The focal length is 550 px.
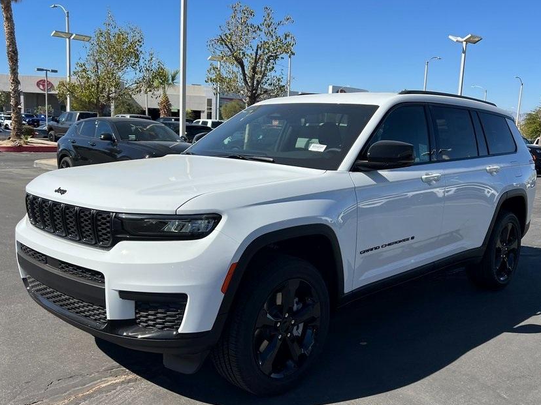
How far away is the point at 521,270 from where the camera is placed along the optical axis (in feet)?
21.4

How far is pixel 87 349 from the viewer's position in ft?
12.5

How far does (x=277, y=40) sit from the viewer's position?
75.6 ft

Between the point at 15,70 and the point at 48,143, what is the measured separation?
17.1 feet

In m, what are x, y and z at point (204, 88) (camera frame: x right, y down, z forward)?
(-7.96, -13.86, 67.17)

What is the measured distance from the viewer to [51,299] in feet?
10.6

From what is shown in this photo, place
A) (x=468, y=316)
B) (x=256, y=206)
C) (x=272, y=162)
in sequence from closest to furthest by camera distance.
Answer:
(x=256, y=206), (x=272, y=162), (x=468, y=316)

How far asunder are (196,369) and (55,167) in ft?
44.7

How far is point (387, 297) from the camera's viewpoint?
526cm

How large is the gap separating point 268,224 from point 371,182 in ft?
3.31

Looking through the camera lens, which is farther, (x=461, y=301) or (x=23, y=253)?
(x=461, y=301)

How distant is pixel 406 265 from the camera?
411cm

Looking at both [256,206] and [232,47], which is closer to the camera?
[256,206]

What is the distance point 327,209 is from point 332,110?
113cm

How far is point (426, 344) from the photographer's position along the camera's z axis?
164 inches

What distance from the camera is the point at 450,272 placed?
6.29 meters

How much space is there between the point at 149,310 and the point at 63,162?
10.9 meters

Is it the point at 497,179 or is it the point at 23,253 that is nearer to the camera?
the point at 23,253

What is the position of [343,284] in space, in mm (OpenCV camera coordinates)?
(474, 531, 3546)

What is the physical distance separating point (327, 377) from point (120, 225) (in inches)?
66.3

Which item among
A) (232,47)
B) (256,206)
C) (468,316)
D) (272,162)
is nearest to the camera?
(256,206)

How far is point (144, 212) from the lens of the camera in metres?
2.78

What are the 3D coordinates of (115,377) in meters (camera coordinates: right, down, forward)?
(-0.98, 1.11, 3.45)
